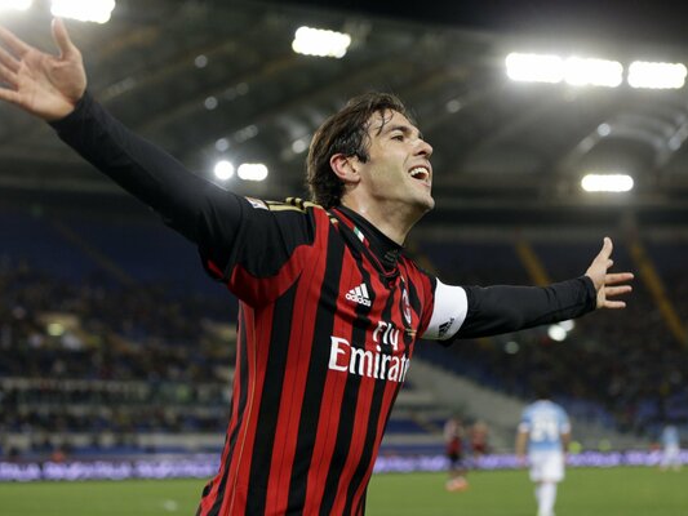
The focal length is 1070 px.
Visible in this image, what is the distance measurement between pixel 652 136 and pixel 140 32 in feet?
62.8

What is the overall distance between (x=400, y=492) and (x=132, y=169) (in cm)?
2002

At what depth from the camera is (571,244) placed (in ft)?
154

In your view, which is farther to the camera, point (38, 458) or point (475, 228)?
point (475, 228)

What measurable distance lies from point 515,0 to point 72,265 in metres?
28.2

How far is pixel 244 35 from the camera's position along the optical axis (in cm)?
2225

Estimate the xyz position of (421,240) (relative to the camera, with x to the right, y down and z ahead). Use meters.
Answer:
(3.39, -0.76, 46.87)

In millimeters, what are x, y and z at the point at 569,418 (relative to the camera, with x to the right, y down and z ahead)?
(8240, 5862, 39057)

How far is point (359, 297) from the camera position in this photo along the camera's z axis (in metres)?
3.29

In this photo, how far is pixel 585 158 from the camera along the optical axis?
1534 inches

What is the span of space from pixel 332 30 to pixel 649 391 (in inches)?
952

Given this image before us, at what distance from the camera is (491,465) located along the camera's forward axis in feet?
116

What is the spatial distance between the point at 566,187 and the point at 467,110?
8.04m

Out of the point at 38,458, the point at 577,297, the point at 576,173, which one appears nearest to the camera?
the point at 577,297

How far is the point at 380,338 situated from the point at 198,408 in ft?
103

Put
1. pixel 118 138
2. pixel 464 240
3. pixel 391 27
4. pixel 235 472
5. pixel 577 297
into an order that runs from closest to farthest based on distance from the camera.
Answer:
pixel 118 138 → pixel 235 472 → pixel 577 297 → pixel 391 27 → pixel 464 240

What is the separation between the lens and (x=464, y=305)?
4144 mm

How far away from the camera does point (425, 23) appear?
1687 centimetres

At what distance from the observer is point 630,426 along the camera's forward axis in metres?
38.4

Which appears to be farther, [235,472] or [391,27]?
[391,27]

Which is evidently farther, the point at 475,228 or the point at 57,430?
the point at 475,228

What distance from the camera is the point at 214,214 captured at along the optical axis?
289cm

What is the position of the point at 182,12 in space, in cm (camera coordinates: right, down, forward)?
(-318, -485, 2111)
